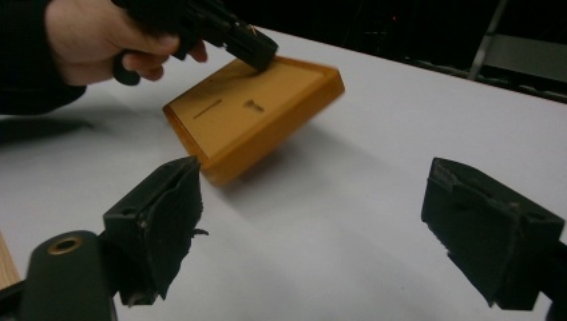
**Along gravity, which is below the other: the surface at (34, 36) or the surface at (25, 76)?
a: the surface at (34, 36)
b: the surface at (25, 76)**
b

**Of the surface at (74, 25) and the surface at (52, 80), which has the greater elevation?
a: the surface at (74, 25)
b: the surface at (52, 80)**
a

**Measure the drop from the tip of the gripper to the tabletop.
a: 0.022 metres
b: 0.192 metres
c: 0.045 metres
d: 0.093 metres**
d

